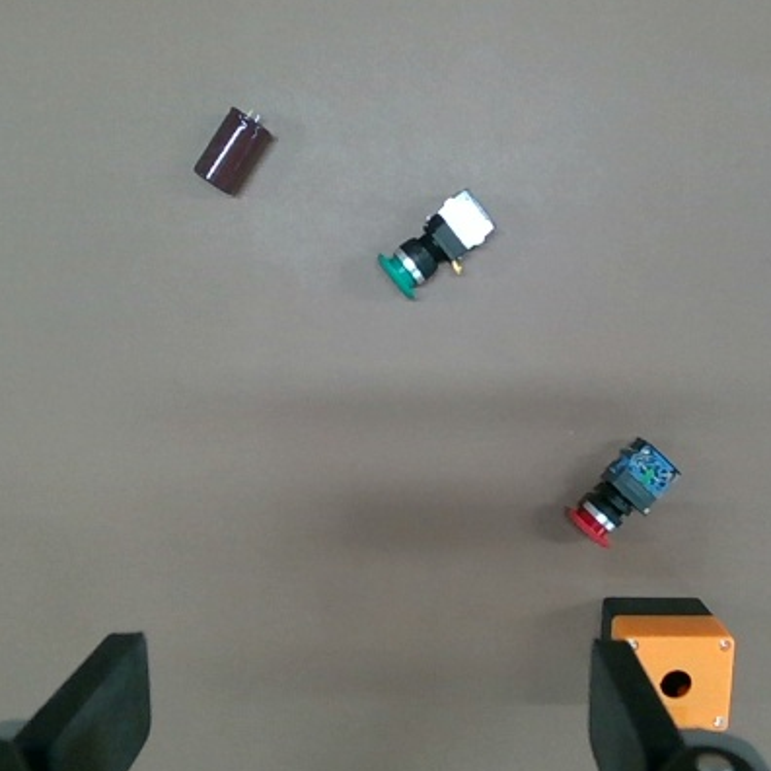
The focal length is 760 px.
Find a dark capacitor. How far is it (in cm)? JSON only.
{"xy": [228, 162], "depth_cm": 50.3}
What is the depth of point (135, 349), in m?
0.546
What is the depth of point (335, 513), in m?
0.564
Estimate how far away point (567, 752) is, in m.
0.593
